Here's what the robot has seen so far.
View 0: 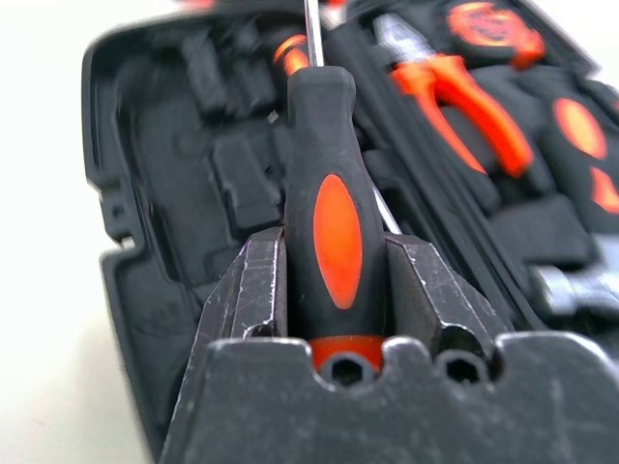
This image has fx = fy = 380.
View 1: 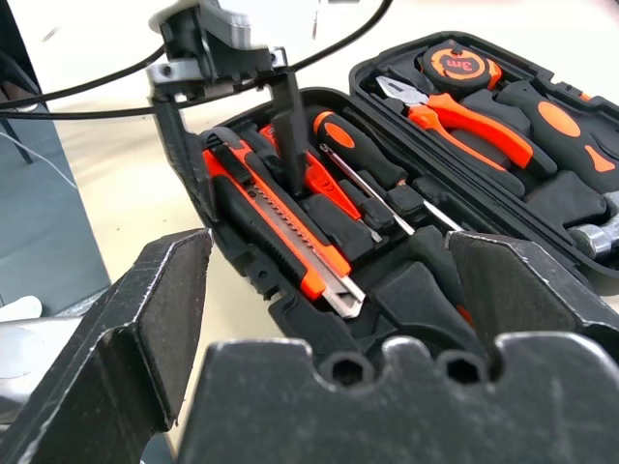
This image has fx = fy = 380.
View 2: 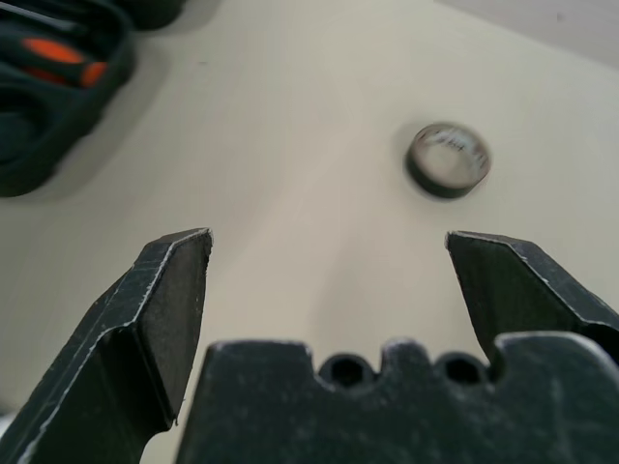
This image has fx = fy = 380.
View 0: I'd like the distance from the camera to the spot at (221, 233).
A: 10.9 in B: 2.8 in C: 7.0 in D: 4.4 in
C
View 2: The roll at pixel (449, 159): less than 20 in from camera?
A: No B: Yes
B
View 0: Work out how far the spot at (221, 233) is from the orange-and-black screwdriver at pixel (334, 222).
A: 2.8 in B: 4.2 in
B
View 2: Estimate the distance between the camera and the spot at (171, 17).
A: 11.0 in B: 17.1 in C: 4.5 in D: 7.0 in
A
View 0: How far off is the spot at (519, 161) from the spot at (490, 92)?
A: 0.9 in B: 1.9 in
B
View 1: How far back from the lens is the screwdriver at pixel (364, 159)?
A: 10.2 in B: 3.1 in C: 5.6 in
A
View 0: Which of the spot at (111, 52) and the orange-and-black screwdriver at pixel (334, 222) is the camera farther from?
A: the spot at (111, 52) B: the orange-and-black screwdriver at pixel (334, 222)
A
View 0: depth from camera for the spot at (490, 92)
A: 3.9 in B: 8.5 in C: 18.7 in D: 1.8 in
B
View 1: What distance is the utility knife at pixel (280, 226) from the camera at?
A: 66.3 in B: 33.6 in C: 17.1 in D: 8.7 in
D
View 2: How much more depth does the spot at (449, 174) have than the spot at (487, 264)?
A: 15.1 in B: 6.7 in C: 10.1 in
B
